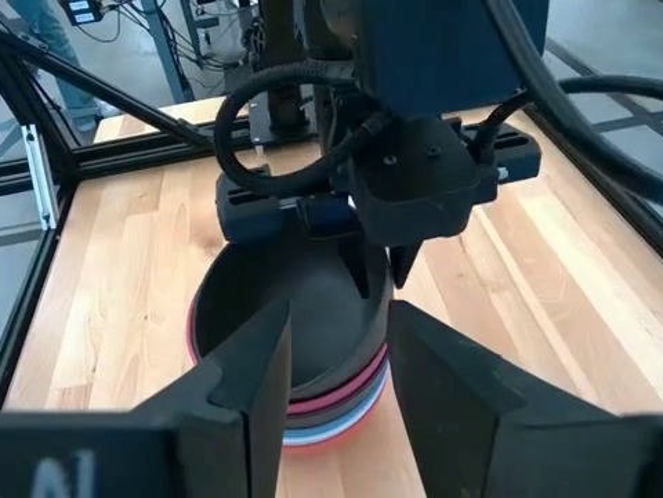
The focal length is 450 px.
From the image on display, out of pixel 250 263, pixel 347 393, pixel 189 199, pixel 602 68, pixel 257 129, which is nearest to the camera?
pixel 347 393

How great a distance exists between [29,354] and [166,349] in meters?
0.16

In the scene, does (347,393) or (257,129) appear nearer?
(347,393)

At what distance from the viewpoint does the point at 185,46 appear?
286.1 centimetres

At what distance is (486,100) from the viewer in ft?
0.50

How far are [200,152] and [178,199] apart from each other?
105mm

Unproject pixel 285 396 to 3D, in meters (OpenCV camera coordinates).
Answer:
(-0.009, 0.030, 0.089)

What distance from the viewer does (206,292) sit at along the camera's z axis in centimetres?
32.6

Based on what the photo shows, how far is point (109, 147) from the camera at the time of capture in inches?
28.46

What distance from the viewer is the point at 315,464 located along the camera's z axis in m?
0.38

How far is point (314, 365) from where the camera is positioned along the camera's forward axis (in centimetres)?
32.2

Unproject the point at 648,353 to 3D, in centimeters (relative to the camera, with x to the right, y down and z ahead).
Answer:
(29.3, 9.7, 42.9)

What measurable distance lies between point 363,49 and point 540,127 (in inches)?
24.52

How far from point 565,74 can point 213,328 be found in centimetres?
281.7

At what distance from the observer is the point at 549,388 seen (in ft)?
0.22

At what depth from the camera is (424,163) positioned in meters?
0.20

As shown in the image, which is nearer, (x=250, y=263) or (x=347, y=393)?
(x=347, y=393)

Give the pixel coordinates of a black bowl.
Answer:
(297, 311)
